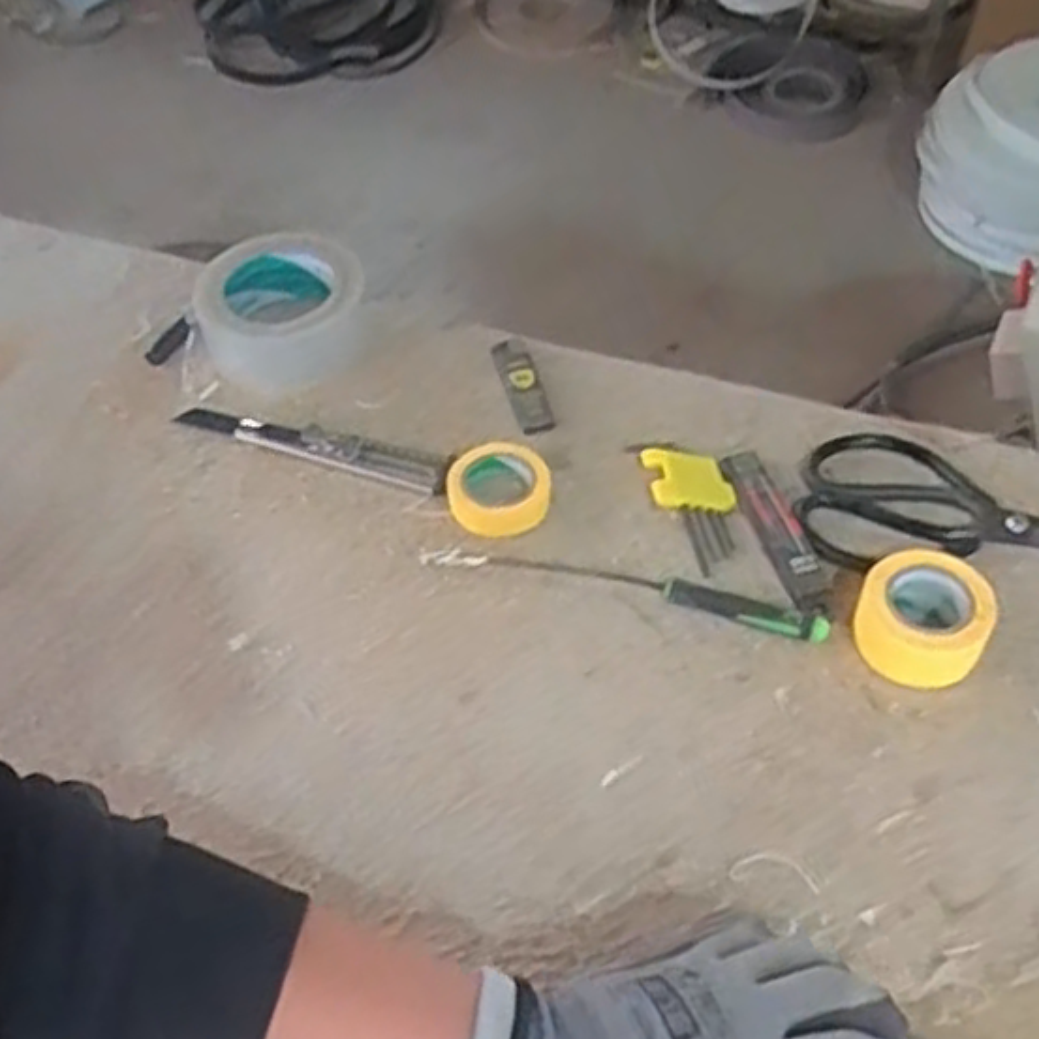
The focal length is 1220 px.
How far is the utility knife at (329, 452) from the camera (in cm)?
78.1
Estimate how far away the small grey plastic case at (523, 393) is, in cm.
79.7
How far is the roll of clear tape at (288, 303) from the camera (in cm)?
83.4
